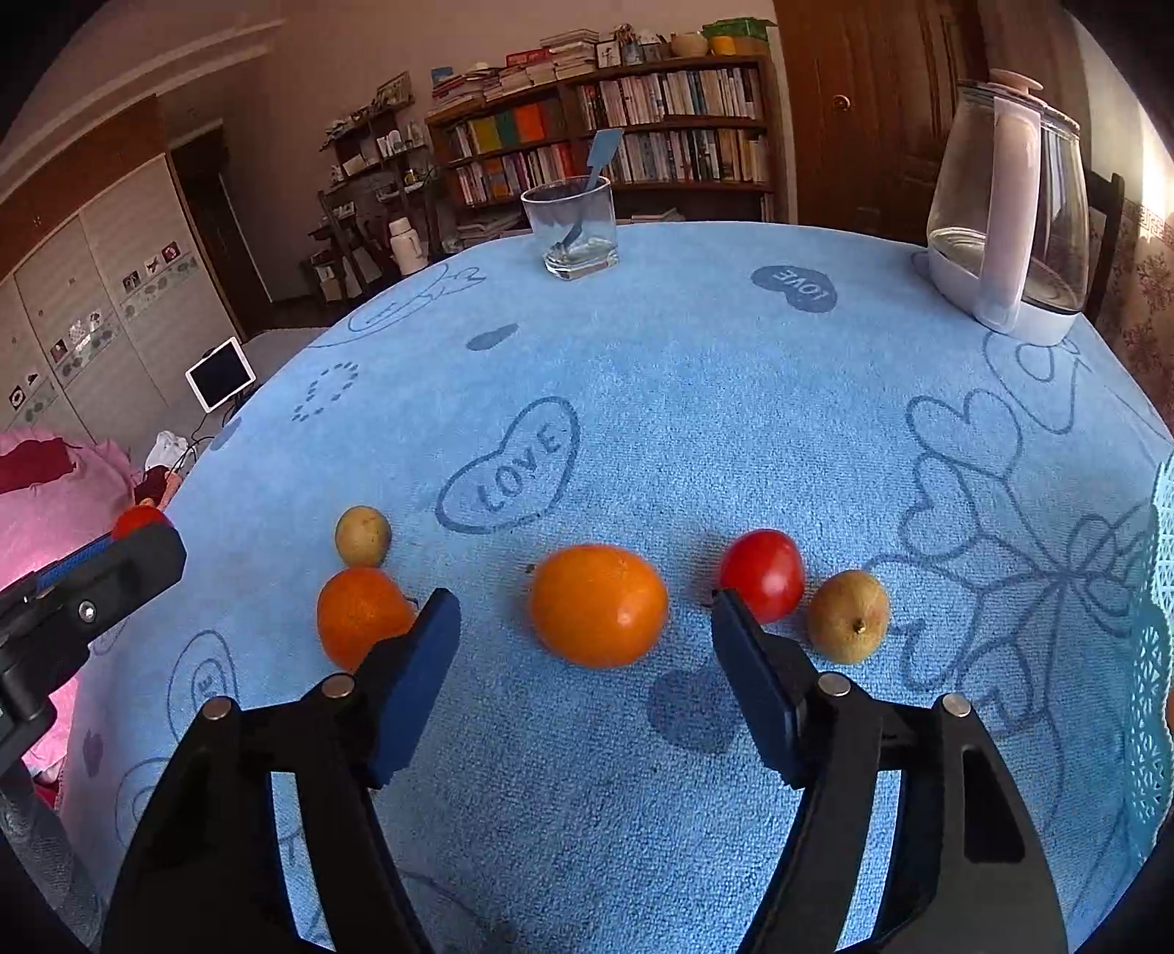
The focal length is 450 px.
Question: What's the minimum gripper opening that fits around the large orange at 596,601 (m)?
Answer: approx. 0.041 m

Question: Find the depth of the large orange at 596,601. Give it in m.
Answer: approx. 0.121 m

Question: How far is the small red tomato at 760,564 from where the picture was taken (m)?
Answer: approx. 0.123 m

